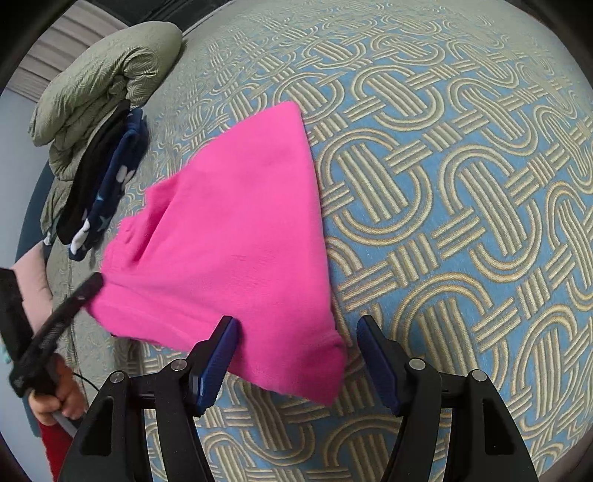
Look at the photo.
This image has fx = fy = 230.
1. Looking at this photo, what's the depth of the bedspread located at 463,185 (cm)? Round it.
11 centimeters
2. please estimate depth for point 445,297
I need it in cm. Round it.
11 centimeters
3. camera to point 280,320 longer than camera to point 376,107?
No
4. Which one is closer to the lens, point 444,157 or point 318,114, in this image?
Point 444,157
5. Could you figure out which of point 330,82 and point 247,76 is farther away?
Point 247,76
6. Can you measure point 247,76 to the bedspread located at 463,185 (cm)? Round it.
28 centimeters
7. Quick check: how far is point 280,320 from point 445,297 (cm)? Round it.
9 centimeters
